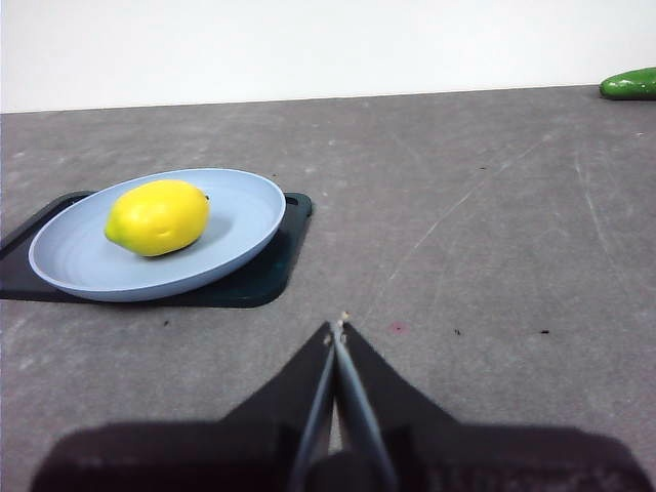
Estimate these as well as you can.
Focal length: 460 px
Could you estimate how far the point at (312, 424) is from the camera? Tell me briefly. 8.5 centimeters from the camera.
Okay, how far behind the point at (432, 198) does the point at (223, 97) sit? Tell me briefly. The gap is 31.4 centimeters.
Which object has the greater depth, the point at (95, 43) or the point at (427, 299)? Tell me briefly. That's the point at (95, 43).
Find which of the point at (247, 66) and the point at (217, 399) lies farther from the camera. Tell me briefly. I'd go with the point at (247, 66).
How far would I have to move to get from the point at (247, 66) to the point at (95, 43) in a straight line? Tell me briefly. Roughly 23.8 centimeters in a straight line.
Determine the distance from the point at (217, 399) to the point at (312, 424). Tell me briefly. Roughly 19.9 centimeters.
